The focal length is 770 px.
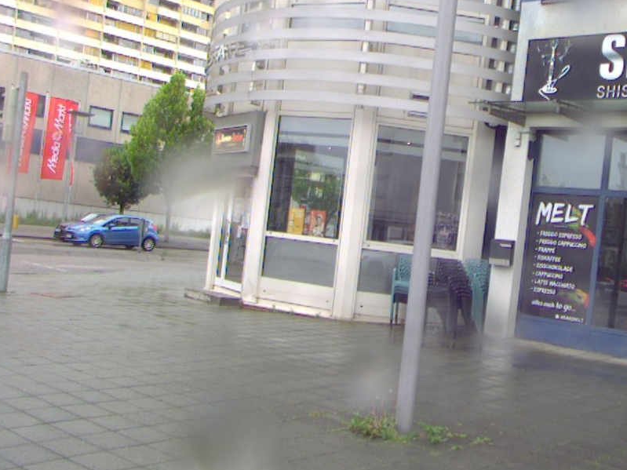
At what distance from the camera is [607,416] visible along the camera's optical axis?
6559mm

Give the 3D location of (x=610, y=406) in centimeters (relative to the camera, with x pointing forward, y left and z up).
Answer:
(695, -278, -154)

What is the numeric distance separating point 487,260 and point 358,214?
7.48ft

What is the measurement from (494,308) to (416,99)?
3.50 m

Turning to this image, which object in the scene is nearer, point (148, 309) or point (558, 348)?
point (558, 348)

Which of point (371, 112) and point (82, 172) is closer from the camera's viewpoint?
point (371, 112)

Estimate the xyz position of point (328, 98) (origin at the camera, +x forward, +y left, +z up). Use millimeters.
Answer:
(12217, -268, 2053)

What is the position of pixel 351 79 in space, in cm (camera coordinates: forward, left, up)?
(1209, -61, 232)

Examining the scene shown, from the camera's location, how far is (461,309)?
1140cm

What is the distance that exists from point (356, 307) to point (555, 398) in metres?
5.52

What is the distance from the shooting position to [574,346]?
1075 centimetres

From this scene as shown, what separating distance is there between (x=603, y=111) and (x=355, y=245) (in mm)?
4298

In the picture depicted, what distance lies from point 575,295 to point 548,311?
0.49 m

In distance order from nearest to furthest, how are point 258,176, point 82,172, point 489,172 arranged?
point 489,172 < point 258,176 < point 82,172

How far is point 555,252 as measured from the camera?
36.5ft

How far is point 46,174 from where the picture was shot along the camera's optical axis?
5061 cm

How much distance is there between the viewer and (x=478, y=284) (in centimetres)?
1154

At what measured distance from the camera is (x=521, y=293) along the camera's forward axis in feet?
37.6

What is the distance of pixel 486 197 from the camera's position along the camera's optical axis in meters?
12.4

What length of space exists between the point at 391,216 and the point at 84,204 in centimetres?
4963

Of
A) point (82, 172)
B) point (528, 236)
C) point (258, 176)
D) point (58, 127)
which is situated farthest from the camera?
point (82, 172)

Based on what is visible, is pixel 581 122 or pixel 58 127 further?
pixel 58 127

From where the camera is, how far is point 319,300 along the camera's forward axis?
12744 mm
